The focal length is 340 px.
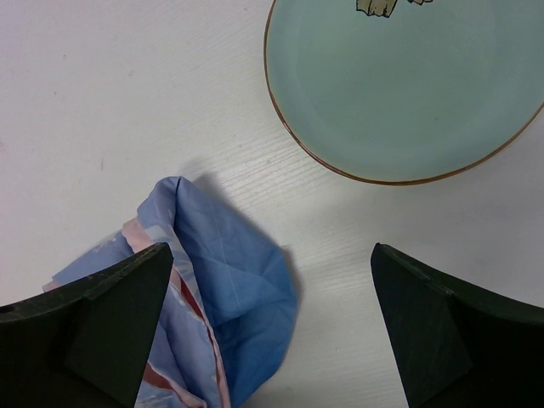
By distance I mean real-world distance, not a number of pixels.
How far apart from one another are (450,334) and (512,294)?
0.722ft

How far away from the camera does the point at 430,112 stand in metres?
0.243

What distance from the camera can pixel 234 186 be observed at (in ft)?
0.991

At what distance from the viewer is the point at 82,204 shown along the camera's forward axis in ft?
1.150

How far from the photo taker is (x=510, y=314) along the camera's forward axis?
0.067 meters

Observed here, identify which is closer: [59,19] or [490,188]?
[490,188]

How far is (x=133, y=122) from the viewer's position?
0.324 meters

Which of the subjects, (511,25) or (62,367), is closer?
(62,367)

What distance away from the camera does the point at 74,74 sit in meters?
0.338

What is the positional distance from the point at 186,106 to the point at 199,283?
0.159 m

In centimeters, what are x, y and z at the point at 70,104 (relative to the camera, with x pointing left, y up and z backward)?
(20.5, 10.1, -34.2)

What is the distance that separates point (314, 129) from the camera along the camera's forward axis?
0.263m

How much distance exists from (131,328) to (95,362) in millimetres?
21

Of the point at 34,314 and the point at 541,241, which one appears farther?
the point at 541,241

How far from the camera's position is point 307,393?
0.305 m

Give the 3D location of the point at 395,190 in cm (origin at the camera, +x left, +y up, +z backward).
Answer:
(-10.0, 0.9, -26.4)

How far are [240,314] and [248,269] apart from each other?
4.4cm

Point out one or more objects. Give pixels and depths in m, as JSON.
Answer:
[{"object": "pale green plate", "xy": [409, 85], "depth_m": 0.246}]
